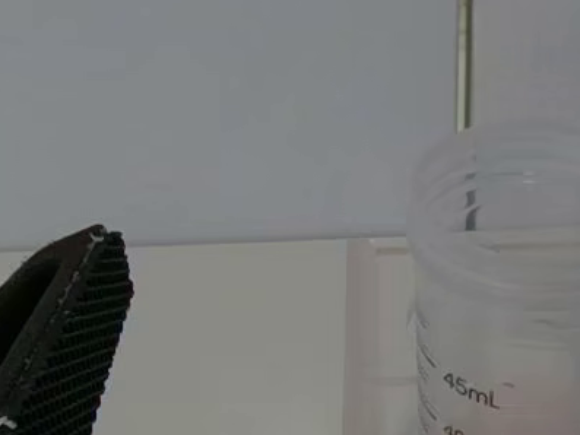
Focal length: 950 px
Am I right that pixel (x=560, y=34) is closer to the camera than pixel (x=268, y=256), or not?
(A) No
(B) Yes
(B) Yes

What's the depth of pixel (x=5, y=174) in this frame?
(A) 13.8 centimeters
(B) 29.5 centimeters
(B) 29.5 centimeters

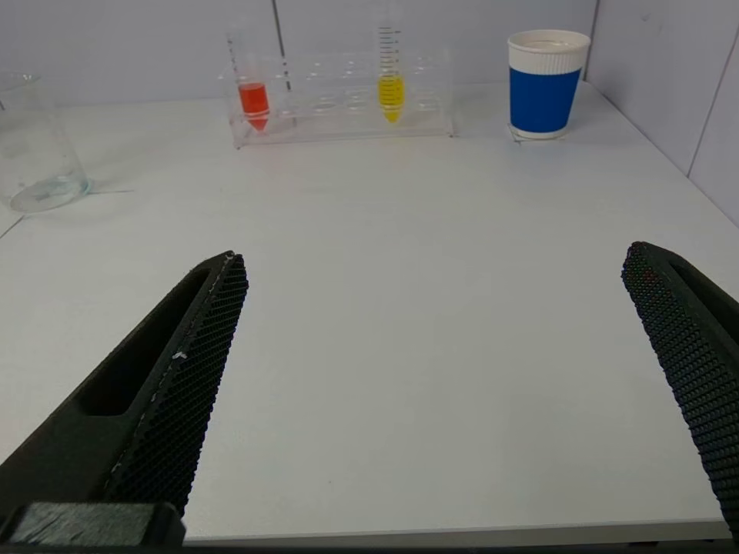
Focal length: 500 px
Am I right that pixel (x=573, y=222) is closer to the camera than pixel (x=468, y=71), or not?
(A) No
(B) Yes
(B) Yes

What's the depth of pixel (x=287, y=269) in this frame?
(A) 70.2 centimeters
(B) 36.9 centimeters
(B) 36.9 centimeters

